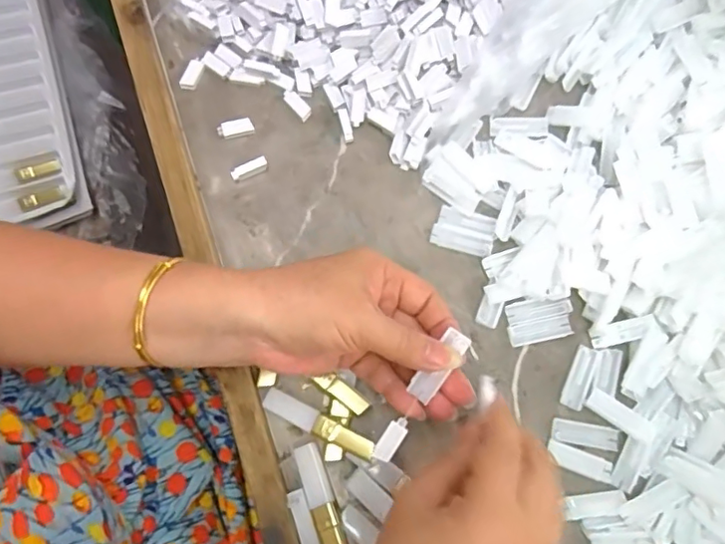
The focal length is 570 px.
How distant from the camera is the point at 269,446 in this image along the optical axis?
13.22 inches

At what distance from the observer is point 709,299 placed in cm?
35.1

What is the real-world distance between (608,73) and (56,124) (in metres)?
0.518

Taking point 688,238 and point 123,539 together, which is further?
point 688,238

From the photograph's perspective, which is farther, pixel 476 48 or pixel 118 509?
pixel 476 48

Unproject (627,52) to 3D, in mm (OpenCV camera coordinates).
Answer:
(189, -157, 409)

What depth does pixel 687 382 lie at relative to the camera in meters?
0.354

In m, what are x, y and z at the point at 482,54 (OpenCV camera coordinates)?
(0.081, -0.146, 0.385)

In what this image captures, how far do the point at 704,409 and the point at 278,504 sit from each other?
0.866ft

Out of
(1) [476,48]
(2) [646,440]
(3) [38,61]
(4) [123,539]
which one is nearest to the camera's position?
(4) [123,539]

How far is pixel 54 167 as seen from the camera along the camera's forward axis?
563mm

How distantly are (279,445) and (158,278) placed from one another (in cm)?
13.5

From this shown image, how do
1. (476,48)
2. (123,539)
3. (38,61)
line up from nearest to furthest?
(123,539) → (476,48) → (38,61)

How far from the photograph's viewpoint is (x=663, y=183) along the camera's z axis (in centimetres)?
37.7

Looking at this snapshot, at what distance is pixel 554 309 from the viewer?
38.2 centimetres

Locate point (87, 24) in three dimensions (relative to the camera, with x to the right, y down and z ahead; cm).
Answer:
(-31.3, -28.1, 65.1)

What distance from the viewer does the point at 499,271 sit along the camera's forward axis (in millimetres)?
382

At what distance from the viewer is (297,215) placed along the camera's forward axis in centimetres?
39.8

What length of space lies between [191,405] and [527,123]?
328mm

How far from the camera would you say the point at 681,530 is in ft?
1.116

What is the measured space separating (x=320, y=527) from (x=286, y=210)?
0.204 metres

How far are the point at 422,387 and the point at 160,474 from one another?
0.660 feet

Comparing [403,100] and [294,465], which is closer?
[294,465]
